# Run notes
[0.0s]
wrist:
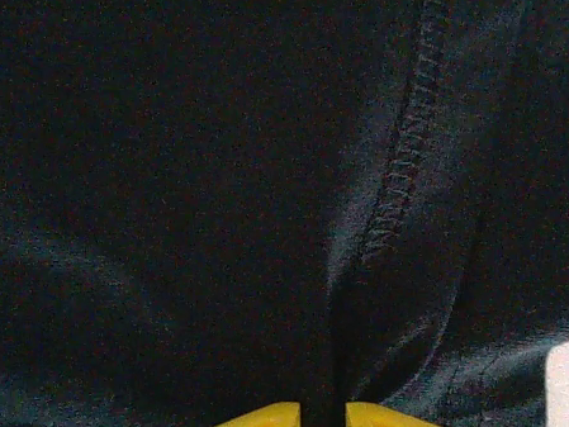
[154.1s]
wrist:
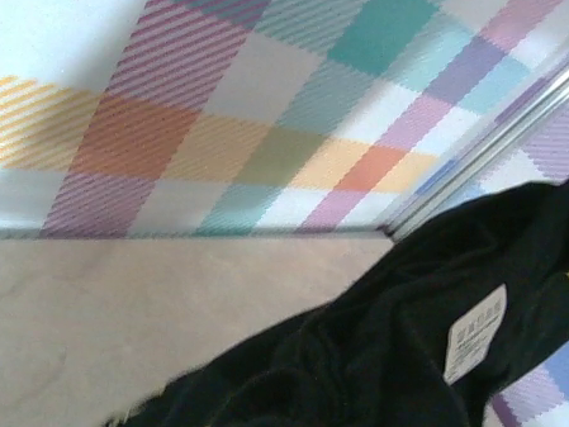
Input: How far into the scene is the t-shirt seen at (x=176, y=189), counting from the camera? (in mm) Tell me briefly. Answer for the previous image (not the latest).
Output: Roughly 94 millimeters from the viewpoint.
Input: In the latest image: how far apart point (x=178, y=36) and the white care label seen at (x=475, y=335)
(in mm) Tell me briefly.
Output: Around 330 millimeters, point to point.
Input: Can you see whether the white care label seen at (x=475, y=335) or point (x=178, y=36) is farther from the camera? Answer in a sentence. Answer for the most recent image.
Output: It would be point (x=178, y=36).
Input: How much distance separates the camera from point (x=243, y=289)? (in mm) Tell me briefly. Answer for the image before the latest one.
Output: Roughly 94 millimeters.
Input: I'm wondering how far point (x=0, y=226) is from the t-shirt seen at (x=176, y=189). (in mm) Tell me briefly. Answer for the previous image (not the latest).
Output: About 33 millimeters, straight-line.
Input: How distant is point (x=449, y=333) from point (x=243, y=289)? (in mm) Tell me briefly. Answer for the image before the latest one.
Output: Estimated: 41 millimeters.
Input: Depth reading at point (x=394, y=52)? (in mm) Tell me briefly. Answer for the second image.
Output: Roughly 499 millimeters.
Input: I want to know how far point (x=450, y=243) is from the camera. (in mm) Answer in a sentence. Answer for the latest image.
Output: That's 134 millimeters.
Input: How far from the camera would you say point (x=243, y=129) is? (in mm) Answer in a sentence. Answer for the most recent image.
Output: It's roughly 496 millimeters from the lens.
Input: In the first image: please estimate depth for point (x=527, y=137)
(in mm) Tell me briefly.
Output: Estimated at 95 millimeters.
